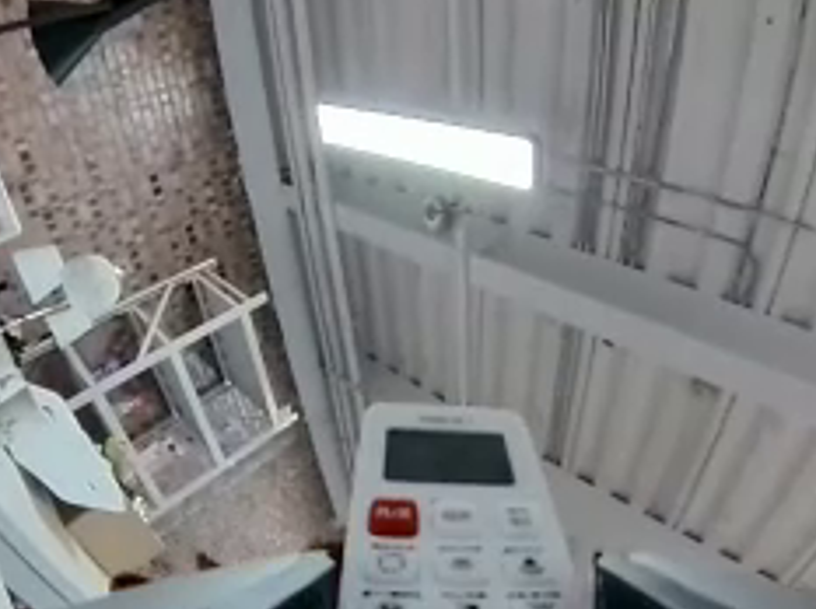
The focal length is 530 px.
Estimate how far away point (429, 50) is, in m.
2.557
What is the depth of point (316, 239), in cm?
326.9
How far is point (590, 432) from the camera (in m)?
3.071
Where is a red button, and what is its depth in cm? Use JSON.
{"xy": [390, 519], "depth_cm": 11.2}
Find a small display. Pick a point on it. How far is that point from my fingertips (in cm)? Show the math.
Where the fingertips would meet: at (485, 543), depth ≈ 11.0 cm
Small display: at (446, 463), depth ≈ 12.5 cm
Ahead = object depth − fingertip depth = 12.5 − 11.0 = 1.5 cm
Right of the fingertips ≈ -0.9 cm
Down from the fingertips ≈ -1.4 cm
Total distance = √(ahead² + right² + down²) = √(1.5² + (-0.9)² + (-1.4)²) = 2.2 cm
